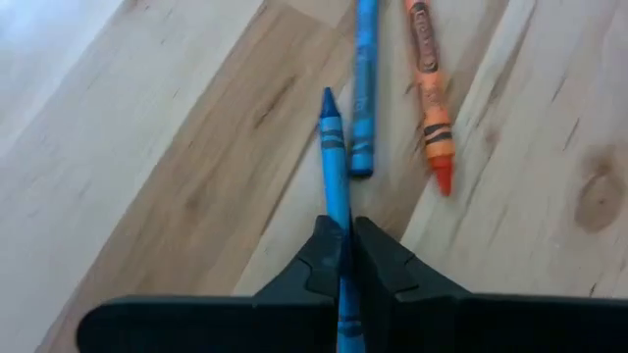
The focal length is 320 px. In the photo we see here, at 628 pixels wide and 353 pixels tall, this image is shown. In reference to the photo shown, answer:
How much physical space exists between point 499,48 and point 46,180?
179mm

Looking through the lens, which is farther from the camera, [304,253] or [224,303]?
[304,253]

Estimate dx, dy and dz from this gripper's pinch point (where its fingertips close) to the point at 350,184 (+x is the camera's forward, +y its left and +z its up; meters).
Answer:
(0.007, -0.003, 0.017)

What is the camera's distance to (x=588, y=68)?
134 mm

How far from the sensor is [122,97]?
0.11 meters

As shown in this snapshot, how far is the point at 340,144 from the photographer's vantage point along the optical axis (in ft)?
0.36

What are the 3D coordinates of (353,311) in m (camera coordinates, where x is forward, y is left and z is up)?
(0.101, -0.012, -0.042)

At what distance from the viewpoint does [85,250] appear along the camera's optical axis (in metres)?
0.10

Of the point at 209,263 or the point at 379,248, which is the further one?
the point at 209,263

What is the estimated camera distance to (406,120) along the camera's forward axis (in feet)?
0.40

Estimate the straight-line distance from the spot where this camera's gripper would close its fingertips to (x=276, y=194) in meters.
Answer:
0.03

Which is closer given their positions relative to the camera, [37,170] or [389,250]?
[389,250]

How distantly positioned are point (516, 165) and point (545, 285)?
0.153ft

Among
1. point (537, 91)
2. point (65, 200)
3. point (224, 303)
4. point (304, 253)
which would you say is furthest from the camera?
point (537, 91)

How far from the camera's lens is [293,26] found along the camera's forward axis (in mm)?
124

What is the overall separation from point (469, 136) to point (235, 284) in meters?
0.10

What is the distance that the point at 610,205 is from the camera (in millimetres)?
126

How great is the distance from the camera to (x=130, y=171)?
0.11 m

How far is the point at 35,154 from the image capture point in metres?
0.11

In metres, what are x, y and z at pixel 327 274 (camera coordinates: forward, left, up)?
(0.066, -0.002, -0.020)

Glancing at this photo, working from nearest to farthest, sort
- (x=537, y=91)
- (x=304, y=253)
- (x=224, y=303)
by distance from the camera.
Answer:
(x=224, y=303)
(x=304, y=253)
(x=537, y=91)

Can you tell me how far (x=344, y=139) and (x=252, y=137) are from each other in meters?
0.03

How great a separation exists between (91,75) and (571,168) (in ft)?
0.61

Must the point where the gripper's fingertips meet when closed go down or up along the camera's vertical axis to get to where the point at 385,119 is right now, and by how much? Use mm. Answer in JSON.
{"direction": "up", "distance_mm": 42}

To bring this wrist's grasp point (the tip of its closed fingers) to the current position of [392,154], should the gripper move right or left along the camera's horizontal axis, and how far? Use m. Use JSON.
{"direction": "right", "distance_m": 0.019}

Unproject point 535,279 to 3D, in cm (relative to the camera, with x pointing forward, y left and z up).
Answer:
(11.8, -8.3, -3.8)

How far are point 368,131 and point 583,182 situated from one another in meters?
0.09
